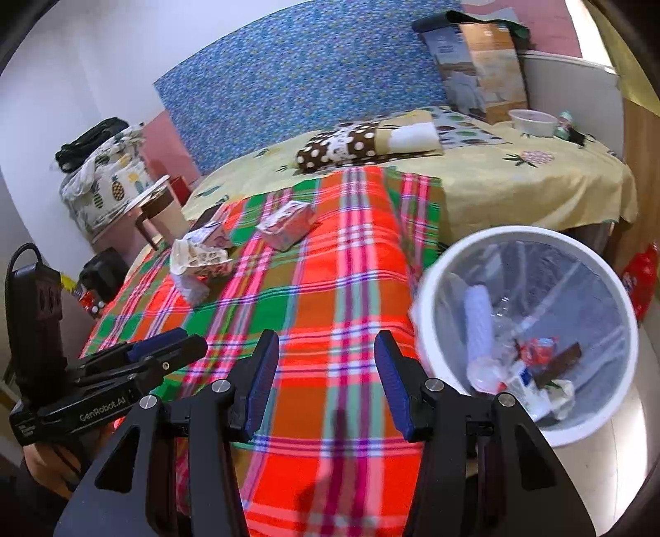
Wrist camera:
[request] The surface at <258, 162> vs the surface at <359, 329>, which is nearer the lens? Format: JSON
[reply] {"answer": "surface at <359, 329>"}
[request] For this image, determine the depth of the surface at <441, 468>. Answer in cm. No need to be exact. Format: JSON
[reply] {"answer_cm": 4}
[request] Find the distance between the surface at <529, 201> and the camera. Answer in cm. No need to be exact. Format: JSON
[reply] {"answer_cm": 46}
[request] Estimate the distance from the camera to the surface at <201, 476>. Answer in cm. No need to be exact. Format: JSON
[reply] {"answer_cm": 4}
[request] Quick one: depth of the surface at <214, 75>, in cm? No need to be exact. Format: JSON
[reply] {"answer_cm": 105}
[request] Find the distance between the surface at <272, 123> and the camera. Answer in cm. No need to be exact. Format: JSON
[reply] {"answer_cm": 128}
